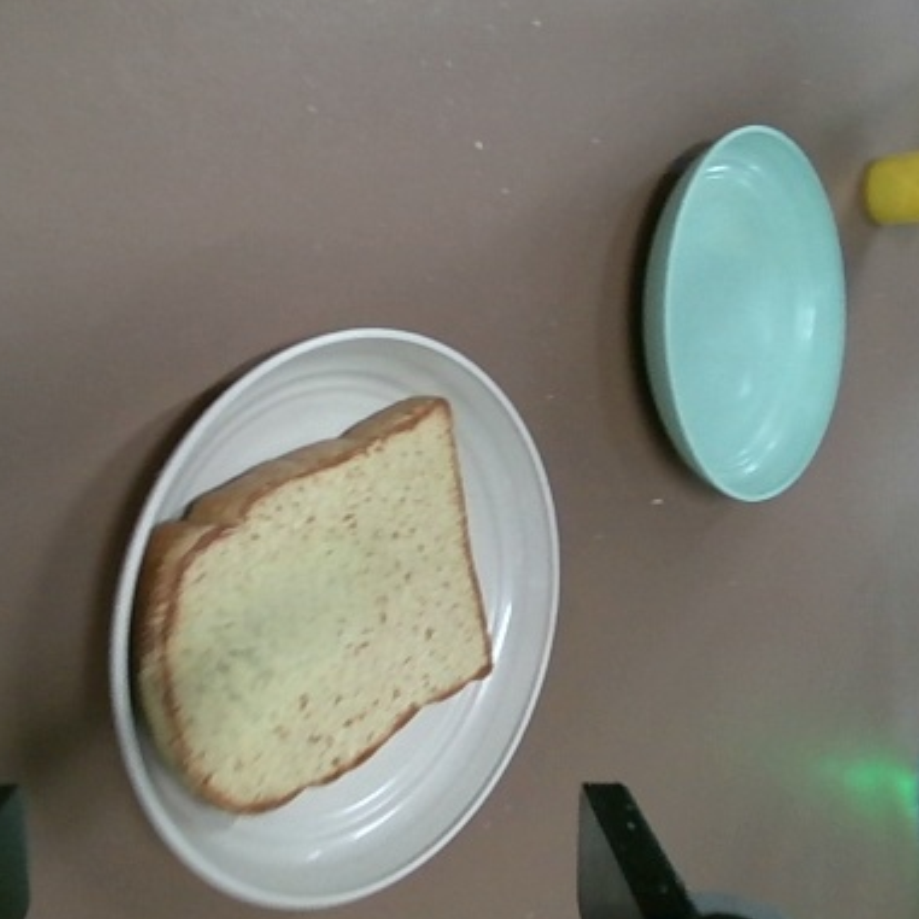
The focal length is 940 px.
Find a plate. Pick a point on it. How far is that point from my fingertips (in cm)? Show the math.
Where the fingertips would meet: pixel (306, 801), depth ~ 16.4 cm
Plate: pixel (360, 830), depth ~ 34.1 cm
Forward = object depth - fingertip depth = 34.1 - 16.4 = 17.7 cm
Right of the fingertips ~ 0.9 cm
Down from the fingertips ~ 7.8 cm
Total distance = sqrt(forward**2 + right**2 + down**2) = sqrt(17.7**2 + 0.9**2 + 7.8**2) = 19.4 cm
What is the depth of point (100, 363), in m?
0.281
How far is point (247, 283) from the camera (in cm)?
31.4
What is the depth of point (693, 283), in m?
0.486
